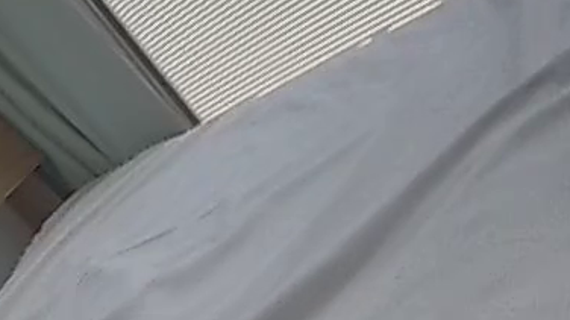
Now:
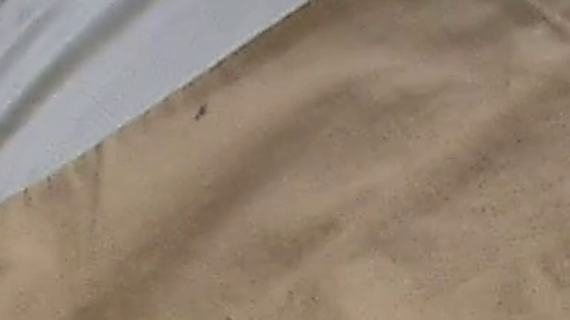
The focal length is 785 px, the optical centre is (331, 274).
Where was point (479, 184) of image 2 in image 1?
out of view
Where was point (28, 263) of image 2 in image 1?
out of view
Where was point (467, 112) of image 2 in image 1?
out of view
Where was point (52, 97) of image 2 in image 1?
out of view
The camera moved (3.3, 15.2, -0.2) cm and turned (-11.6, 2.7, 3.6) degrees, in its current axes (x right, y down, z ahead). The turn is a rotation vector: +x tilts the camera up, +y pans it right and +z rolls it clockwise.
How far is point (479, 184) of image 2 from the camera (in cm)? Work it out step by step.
In image 1: out of view, so can't triangulate
Estimated depth ~ 18.5 cm
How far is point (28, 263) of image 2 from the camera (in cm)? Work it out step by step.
In image 1: out of view, so can't triangulate
Estimated depth ~ 29.7 cm
